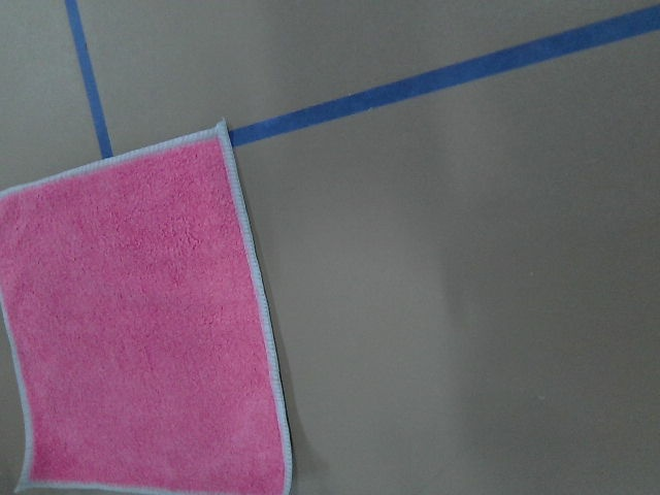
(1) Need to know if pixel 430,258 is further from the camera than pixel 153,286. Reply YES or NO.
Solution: NO
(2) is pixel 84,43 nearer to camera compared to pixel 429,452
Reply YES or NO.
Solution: NO
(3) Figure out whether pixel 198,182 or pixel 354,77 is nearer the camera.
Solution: pixel 354,77
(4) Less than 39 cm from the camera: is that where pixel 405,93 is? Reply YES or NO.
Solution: YES
